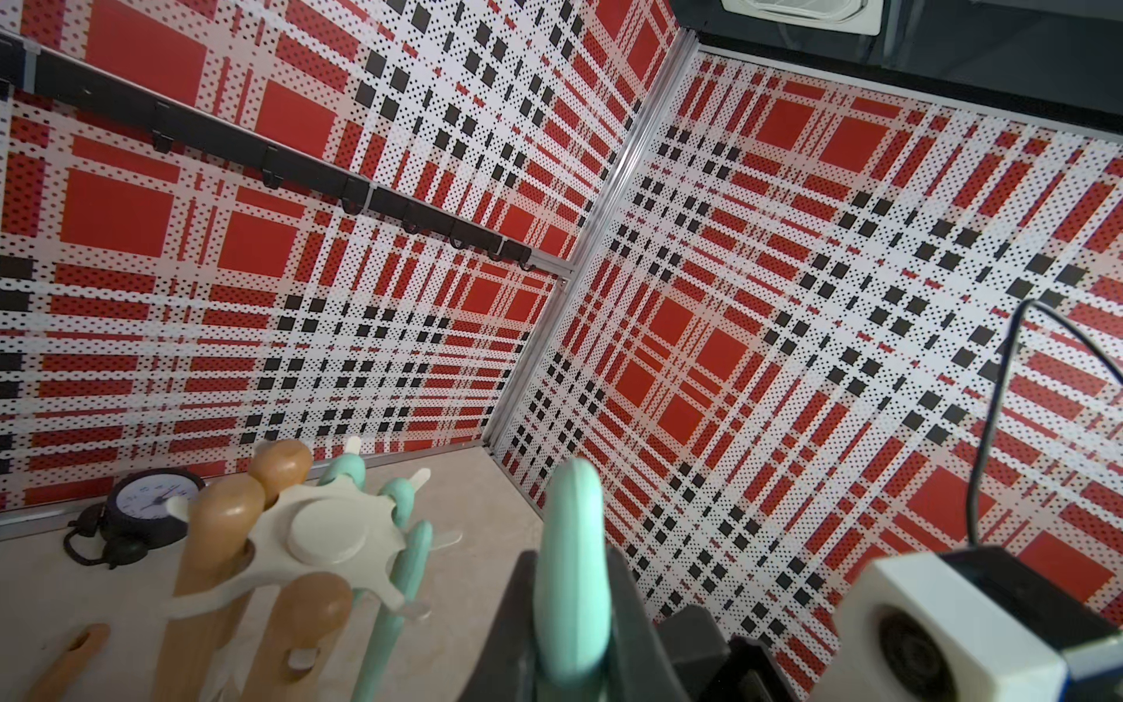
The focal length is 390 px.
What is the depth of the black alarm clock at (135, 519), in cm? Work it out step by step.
Real size ≈ 8.4 cm
Edges: (117, 484), (150, 549)
Size in the image = √((150 - 117)² + (549 - 484)²) = 73 px
Depth = focal length × real size / size in the image = 390 × 8.4 / 73 = 44.9 cm
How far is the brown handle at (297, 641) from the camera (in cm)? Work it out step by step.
Real size ≈ 2.0 cm
Edges: (266, 628), (329, 654)
Size in the image = √((329 - 266)² + (654 - 628)²) = 68 px
Depth = focal length × real size / size in the image = 390 × 2.0 / 68 = 11.5 cm
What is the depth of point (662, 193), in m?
0.809
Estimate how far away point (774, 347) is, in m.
0.679
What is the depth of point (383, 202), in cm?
51.3
